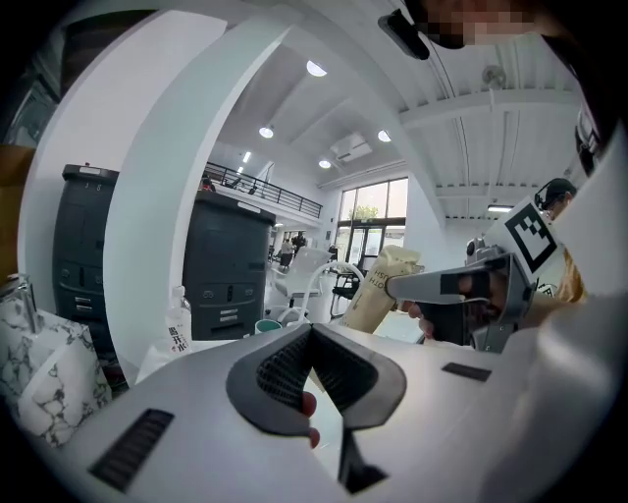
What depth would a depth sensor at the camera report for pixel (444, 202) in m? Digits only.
2.78
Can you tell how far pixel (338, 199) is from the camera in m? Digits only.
6.85
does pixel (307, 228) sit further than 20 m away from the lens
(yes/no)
no
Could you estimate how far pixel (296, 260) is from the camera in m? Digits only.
1.43
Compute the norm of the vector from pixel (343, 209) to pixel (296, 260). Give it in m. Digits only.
6.02
